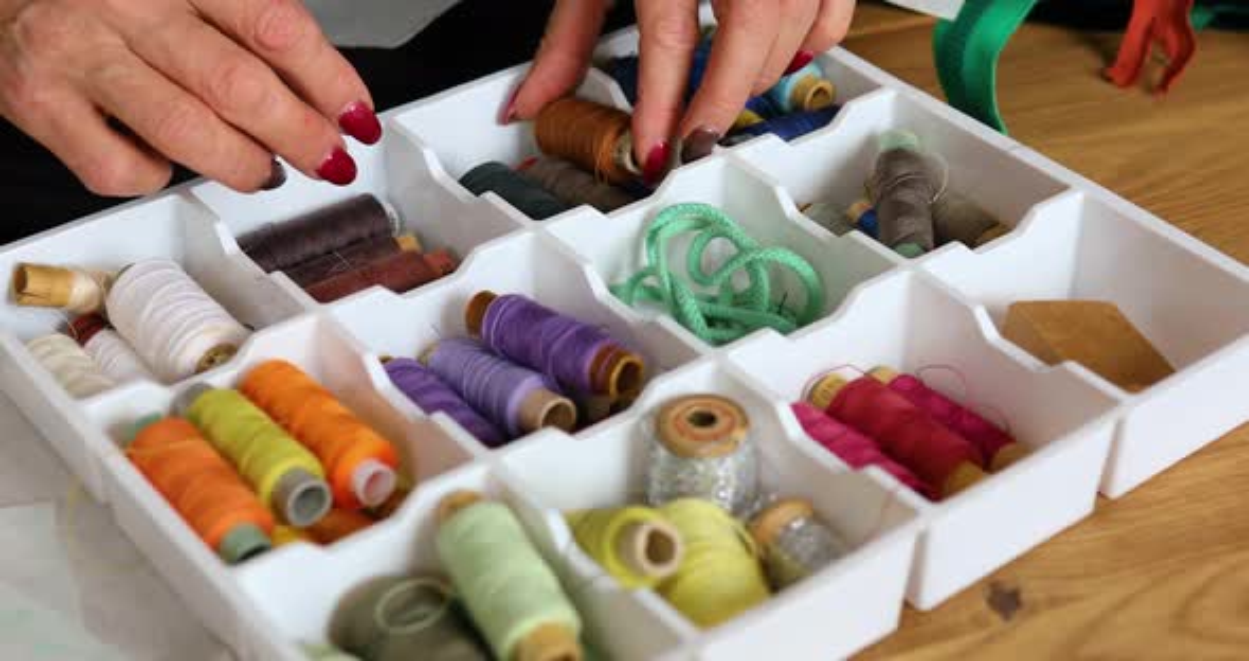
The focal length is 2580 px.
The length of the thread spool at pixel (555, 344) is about 54 mm.
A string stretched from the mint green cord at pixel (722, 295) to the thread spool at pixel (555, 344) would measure 70 mm.
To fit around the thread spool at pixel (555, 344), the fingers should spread 17 mm.
